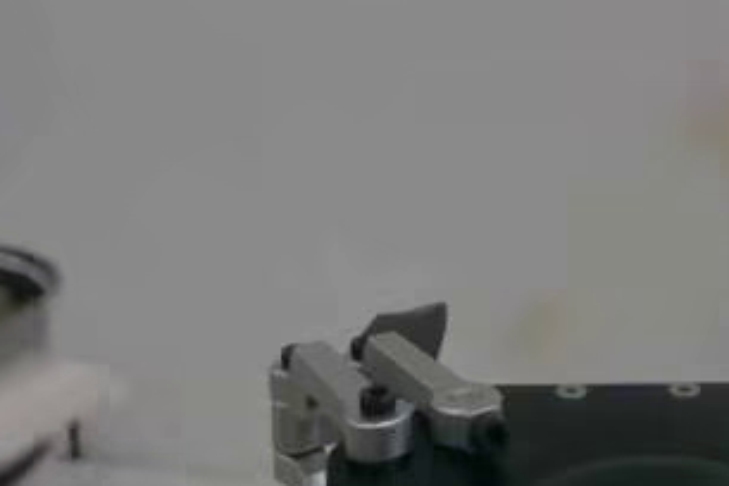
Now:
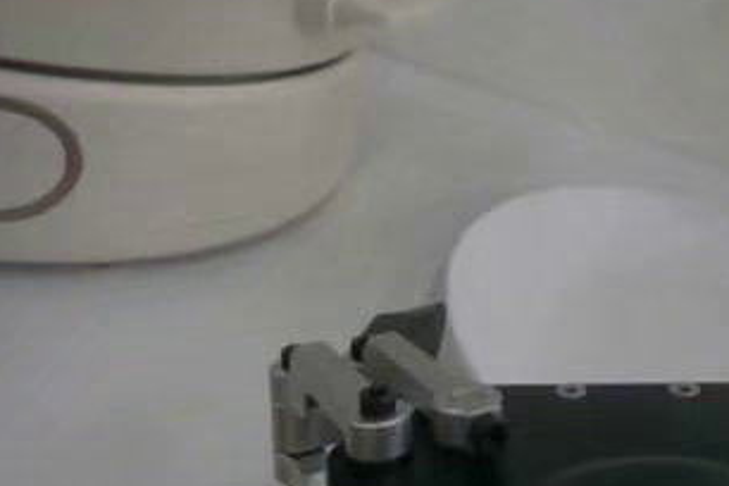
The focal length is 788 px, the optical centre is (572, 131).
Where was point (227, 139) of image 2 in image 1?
out of view
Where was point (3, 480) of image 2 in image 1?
out of view
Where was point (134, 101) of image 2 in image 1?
out of view
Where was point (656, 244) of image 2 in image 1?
out of view
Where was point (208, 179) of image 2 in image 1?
out of view
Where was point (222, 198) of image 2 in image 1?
out of view
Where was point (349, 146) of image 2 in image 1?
out of view
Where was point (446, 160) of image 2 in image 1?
out of view
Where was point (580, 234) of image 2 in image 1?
out of view
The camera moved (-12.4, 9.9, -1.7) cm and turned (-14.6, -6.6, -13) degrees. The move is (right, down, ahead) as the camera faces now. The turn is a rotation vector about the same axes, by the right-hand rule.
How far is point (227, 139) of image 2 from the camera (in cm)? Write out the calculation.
Match in image 1: out of view, so can't triangulate
Depth ≈ 33.7 cm
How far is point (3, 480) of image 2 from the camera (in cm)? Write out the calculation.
Match in image 1: out of view, so can't triangulate
Depth ≈ 23.2 cm
